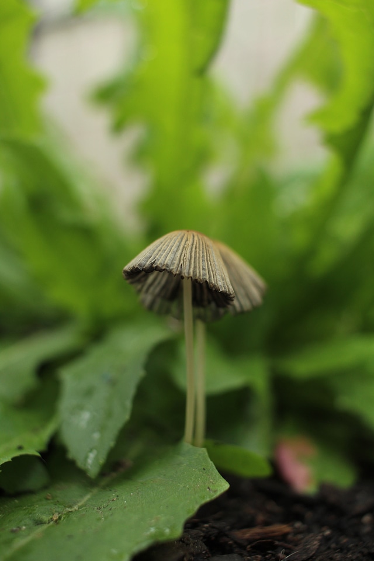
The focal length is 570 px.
depth offset the surface at (x=170, y=18) relative to the surface at (x=353, y=34):
3 centimetres
depth offset the surface at (x=258, y=396) relative to the green leaf seen at (x=103, y=392):
3 centimetres
depth offset the surface at (x=355, y=367) relative to the mushroom stem seen at (x=189, y=359):
5 centimetres
spatial distance the mushroom stem seen at (x=189, y=359) to the green leaf seen at (x=103, y=392):
3 centimetres
the surface at (x=353, y=34) → the surface at (x=258, y=396) length:
11 centimetres
